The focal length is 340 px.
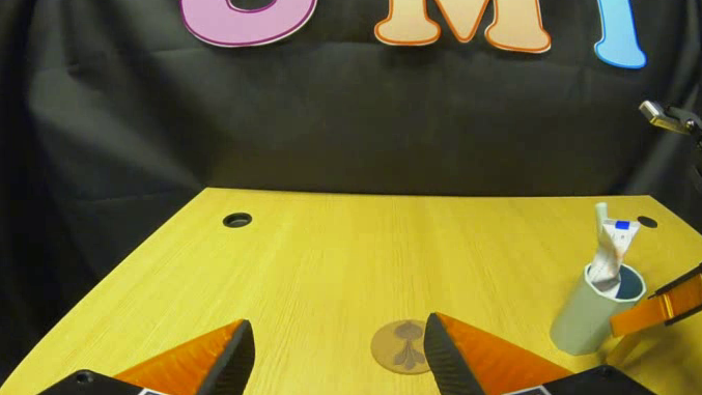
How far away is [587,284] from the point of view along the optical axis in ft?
0.789

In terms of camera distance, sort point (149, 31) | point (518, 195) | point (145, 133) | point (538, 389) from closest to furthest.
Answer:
point (538, 389) → point (149, 31) → point (145, 133) → point (518, 195)

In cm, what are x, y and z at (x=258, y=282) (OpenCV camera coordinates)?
(-11.6, 12.4, 39.8)

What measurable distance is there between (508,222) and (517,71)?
1.027 feet

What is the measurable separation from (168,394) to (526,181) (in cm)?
69.1

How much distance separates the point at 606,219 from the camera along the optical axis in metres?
0.264

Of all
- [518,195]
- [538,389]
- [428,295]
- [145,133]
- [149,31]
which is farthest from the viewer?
[518,195]

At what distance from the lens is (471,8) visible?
18.17 inches

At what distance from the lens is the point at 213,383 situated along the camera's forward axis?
0.087 metres

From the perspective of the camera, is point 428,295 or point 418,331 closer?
point 418,331

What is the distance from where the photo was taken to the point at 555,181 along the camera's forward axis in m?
0.614

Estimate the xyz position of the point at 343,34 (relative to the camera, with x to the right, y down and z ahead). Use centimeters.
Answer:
(-1.1, -31.2, 49.9)

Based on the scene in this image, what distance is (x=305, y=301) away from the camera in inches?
14.44

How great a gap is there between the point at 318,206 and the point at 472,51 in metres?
0.425

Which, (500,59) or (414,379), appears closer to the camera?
(414,379)

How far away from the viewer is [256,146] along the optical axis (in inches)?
24.31

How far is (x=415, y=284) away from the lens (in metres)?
0.393

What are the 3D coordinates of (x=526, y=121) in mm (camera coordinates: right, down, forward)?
(336, -160, 556)

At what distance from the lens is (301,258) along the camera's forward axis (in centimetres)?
45.0

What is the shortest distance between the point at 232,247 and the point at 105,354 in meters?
0.265

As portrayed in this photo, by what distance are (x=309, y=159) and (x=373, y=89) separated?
0.636 ft

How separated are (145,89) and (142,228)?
0.344m

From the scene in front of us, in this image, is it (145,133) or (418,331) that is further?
(145,133)
